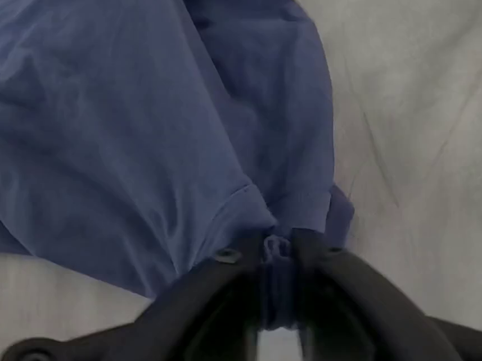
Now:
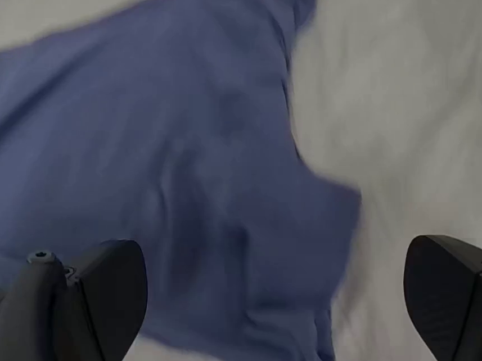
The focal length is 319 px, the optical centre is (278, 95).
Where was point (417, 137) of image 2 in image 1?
[426, 65]
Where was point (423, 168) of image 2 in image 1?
[436, 103]
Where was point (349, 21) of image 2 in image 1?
out of view
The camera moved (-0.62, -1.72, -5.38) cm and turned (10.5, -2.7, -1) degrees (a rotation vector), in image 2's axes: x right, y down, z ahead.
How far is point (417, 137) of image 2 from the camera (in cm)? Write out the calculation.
Same point in image 1: (426, 65)
Lens distortion: too large to triangulate
Estimated depth ≈ 25.2 cm
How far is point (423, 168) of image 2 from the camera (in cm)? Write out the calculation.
Same point in image 1: (436, 103)
Lens distortion: too large to triangulate
Estimated depth ≈ 23.2 cm
